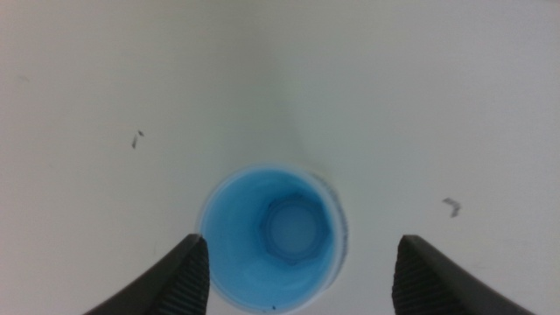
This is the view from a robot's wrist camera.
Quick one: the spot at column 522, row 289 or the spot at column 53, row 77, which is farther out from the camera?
The spot at column 53, row 77.

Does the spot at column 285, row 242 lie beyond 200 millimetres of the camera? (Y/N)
Y.

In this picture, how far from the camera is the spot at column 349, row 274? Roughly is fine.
250 millimetres.

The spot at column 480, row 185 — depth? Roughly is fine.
241 millimetres.

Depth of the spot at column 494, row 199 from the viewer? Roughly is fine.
238 millimetres.

